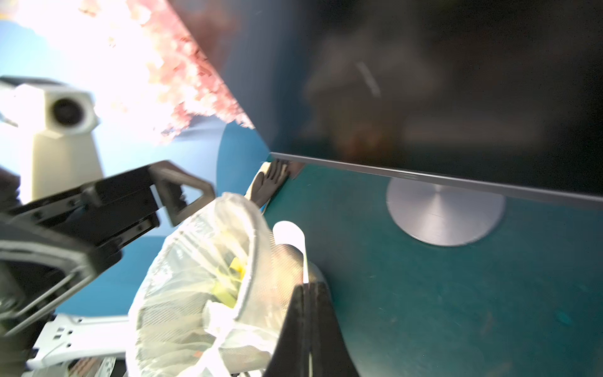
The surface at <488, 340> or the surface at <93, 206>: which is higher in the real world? It's the surface at <93, 206>.
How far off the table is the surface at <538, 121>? It's 26.6cm up.
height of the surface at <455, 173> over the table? Its height is 20.1cm.
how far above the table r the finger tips I'd estimate 37.1cm.
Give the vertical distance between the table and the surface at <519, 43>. It's 32.9cm up.
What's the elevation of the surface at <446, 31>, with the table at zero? It's 34.8cm up.
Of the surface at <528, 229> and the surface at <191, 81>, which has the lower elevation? The surface at <528, 229> is lower.
